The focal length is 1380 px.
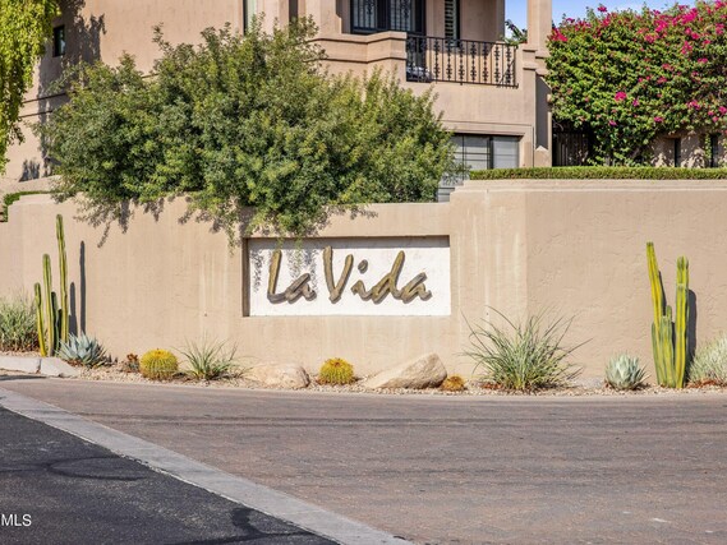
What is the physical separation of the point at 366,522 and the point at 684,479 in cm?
336

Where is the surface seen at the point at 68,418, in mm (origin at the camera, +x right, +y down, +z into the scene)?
(-3275, 1616, 15221)

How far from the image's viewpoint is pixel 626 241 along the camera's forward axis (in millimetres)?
19545

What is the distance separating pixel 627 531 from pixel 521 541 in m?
0.88

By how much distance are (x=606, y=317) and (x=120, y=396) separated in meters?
6.89

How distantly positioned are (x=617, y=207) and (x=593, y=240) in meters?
0.59

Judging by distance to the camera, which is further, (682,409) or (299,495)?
(682,409)

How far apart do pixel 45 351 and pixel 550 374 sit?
8235 millimetres

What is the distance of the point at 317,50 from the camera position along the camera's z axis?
25617mm

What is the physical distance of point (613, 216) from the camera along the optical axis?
19511 mm

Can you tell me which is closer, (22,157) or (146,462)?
(146,462)

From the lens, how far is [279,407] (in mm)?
16692

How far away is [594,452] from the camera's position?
13551 millimetres

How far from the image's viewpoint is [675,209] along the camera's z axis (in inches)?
777

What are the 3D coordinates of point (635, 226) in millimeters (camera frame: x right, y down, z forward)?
(3865, -653, 19577)

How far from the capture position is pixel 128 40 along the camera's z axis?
1242 inches

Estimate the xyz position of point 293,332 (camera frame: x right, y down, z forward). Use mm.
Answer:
(-1032, 882, 20192)

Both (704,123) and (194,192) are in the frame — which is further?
(704,123)

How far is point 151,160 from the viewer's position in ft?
69.3

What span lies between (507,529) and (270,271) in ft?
34.5

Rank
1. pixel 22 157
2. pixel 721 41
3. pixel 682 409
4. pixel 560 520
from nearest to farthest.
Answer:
pixel 560 520 < pixel 682 409 < pixel 721 41 < pixel 22 157

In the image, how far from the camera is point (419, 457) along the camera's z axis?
43.3ft

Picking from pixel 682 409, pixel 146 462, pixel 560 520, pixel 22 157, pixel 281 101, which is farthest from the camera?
pixel 22 157
